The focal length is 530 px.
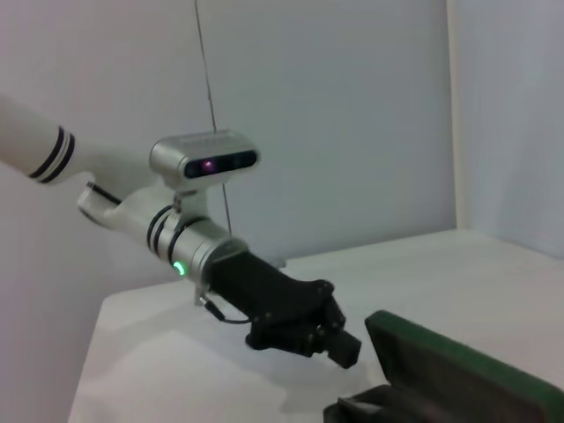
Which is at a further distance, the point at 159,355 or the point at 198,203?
the point at 159,355

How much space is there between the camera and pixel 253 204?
0.84 m

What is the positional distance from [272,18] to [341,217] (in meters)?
0.33

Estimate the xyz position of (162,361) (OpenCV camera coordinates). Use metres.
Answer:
(-0.130, 0.154, 0.557)

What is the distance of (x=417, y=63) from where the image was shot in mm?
860

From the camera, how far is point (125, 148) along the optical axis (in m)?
0.77

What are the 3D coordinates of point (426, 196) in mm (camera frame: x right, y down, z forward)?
(238, -30, 923)

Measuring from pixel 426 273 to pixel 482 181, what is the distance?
0.724 feet

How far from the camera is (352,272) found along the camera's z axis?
0.77 m

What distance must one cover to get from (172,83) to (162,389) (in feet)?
1.44

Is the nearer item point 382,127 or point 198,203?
point 198,203

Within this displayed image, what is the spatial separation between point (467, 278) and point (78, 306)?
558mm

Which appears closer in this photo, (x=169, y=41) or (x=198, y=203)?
(x=198, y=203)

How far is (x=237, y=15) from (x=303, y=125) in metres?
0.19

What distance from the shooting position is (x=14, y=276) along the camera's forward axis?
0.77 m

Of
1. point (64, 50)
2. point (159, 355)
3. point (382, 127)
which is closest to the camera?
point (159, 355)

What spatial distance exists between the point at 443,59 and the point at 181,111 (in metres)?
0.43

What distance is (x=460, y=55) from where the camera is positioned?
85.8 centimetres

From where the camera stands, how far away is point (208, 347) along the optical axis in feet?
1.90

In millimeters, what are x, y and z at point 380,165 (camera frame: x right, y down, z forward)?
(153, -80, 885)

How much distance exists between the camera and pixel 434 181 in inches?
36.26

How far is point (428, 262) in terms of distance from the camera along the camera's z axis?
30.66 inches

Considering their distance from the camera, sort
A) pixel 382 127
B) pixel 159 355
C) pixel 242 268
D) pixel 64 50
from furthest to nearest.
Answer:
pixel 382 127, pixel 64 50, pixel 159 355, pixel 242 268
